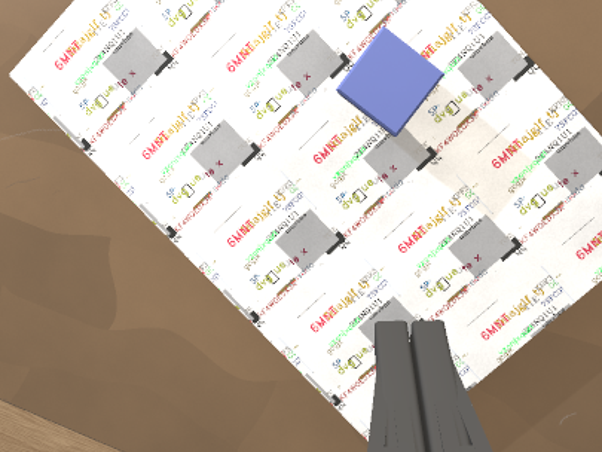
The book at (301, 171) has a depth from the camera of 0.229 m.
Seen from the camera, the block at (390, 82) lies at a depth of 0.192 m.
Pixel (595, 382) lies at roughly 0.248 m from the camera.
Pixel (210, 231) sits 0.238 m from the camera.
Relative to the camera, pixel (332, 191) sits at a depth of 0.229 m.
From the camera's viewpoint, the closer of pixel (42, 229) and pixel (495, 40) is pixel (495, 40).
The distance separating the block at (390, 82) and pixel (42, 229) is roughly 0.179 m.
